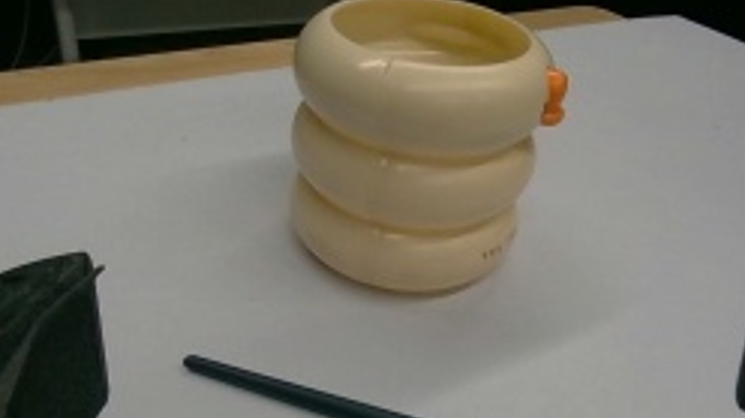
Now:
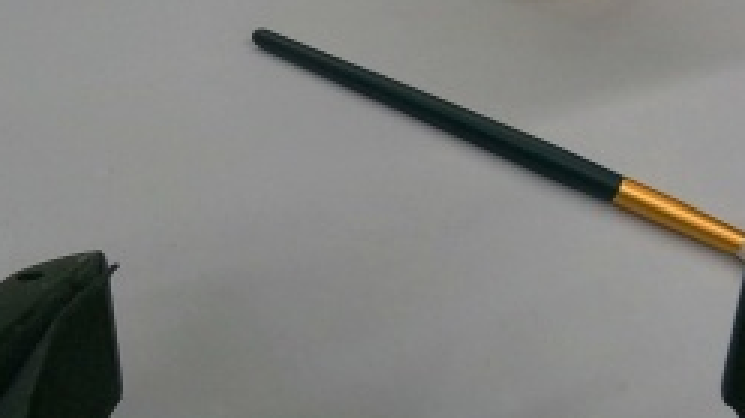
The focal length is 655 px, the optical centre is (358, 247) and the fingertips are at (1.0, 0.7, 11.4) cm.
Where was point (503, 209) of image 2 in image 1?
out of view
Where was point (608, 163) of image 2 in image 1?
out of view
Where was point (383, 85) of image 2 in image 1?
[291, 391]
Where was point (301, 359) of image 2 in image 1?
out of view
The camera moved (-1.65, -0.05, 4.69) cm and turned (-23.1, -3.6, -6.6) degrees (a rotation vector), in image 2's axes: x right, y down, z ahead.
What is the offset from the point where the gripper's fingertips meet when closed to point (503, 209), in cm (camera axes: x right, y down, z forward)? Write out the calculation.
Same point in image 1: out of view, so can't triangulate
Estimated depth ≈ 17.2 cm
Right of the camera = (x - centre x) × depth / focal length = (503 - 358) × 17.2 / 655 = 3.8 cm
Down from the camera = (y - centre y) × depth / focal length = (209 - 247) × 17.2 / 655 = -1.0 cm
Offset = (right, down, depth) - fingertips = (3.8, -1.0, 17.2) - (1.0, 0.7, 11.4) = (2.8, -1.7, 5.8) cm
Would closing now pinch that exact spot? no
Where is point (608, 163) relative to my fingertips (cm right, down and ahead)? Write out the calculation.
Same point in image 1: out of view, so can't triangulate
Estimated depth ≈ 18.5 cm
Right of the camera = (x - centre x) × depth / focal length = (608 - 358) × 18.5 / 655 = 7.1 cm
Down from the camera = (y - centre y) × depth / focal length = (163 - 247) × 18.5 / 655 = -2.4 cm
Offset = (right, down, depth) - fingertips = (7.1, -2.4, 18.5) - (1.0, 0.7, 11.4) = (6.1, -3.1, 7.1) cm
Would closing now pinch that exact spot? no
